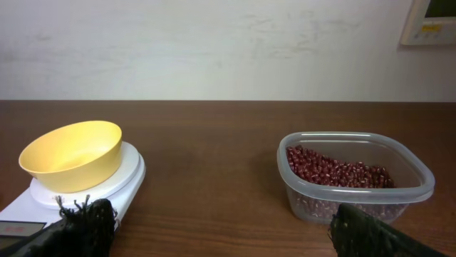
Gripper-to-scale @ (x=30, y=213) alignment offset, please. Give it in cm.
Left by 24.2 cm and down by 14.2 cm.

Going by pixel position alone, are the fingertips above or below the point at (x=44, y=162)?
Below.

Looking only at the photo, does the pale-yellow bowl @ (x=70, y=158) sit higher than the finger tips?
Yes.

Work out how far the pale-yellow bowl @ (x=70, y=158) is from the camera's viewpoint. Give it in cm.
About 34.2 cm.

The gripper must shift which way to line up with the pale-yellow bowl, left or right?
Left.

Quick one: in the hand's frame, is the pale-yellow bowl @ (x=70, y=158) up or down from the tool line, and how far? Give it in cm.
Down by 11.1 cm.

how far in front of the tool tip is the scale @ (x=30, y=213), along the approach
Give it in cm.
About 14.0 cm.

